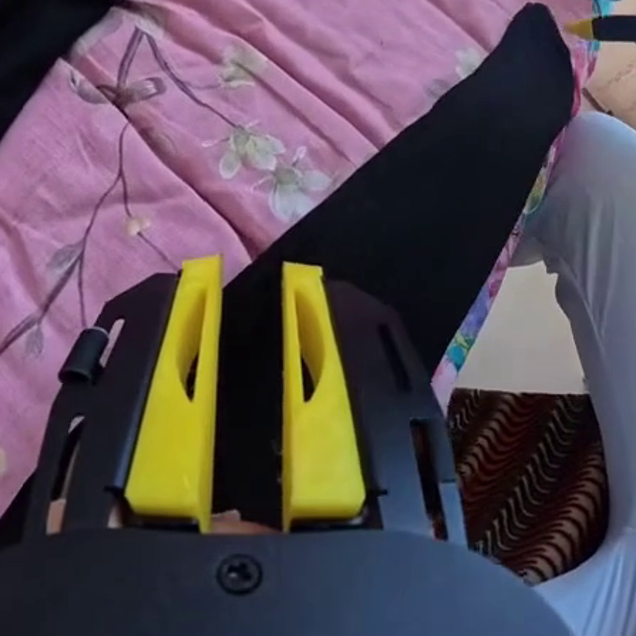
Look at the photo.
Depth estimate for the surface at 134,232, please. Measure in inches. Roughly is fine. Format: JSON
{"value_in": 9}
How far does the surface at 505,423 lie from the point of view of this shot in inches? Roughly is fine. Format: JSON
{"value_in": 23}
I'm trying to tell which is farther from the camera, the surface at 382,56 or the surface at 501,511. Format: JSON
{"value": "surface at 501,511"}
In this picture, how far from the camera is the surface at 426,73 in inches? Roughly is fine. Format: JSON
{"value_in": 12}
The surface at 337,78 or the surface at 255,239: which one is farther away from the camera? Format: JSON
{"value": "surface at 337,78"}
